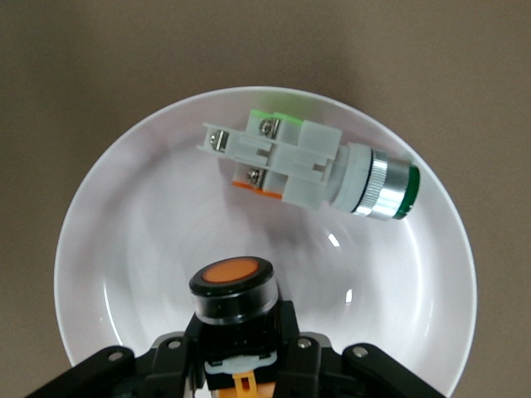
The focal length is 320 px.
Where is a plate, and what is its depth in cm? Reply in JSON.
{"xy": [158, 211], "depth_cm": 15.3}
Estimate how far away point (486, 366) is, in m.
0.153
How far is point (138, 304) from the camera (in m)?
0.161
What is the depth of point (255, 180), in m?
0.115
